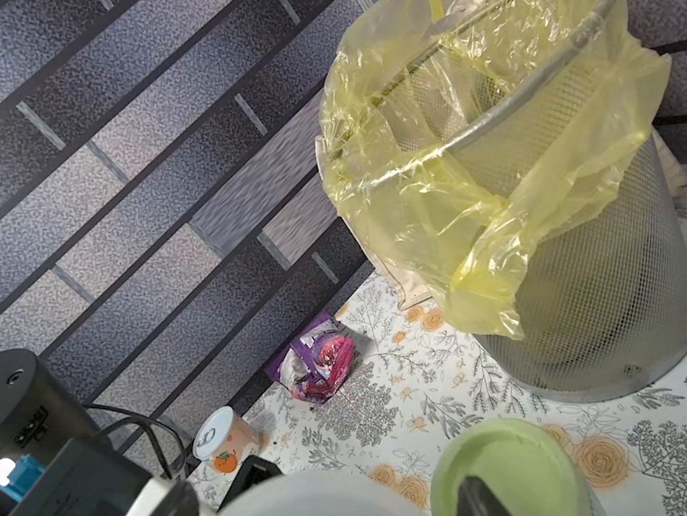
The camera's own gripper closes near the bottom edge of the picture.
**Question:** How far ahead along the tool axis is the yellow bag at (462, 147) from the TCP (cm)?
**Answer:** 18.8 cm.

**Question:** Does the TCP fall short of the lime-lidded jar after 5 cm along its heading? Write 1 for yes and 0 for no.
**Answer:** 1

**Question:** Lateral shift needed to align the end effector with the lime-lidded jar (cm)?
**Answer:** 10.5 cm to the right.

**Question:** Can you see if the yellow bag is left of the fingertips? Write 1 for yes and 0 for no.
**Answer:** 0

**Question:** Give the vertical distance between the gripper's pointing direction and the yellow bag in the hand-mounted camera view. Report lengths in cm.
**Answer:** 2.5 cm up.

